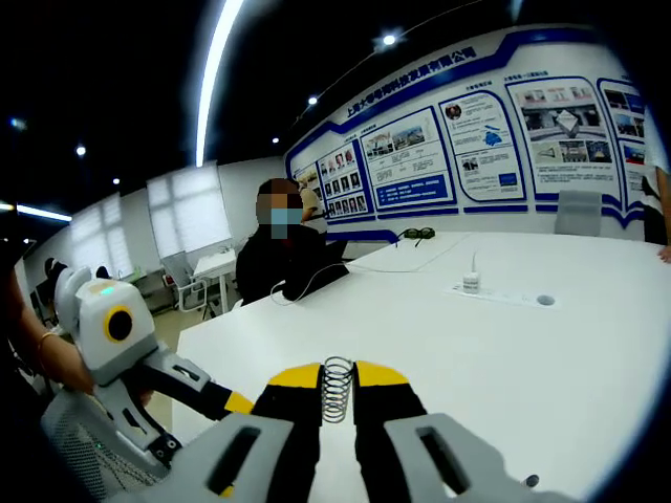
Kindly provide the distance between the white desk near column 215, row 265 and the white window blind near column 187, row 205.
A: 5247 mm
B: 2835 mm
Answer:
B: 2835 mm
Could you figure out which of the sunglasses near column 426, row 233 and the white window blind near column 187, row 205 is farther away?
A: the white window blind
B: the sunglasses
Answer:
A: the white window blind
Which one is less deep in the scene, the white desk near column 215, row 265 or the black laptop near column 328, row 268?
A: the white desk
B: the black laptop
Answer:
B: the black laptop
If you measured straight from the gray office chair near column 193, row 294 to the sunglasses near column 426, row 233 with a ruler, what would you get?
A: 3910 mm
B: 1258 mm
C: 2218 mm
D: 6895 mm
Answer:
C: 2218 mm
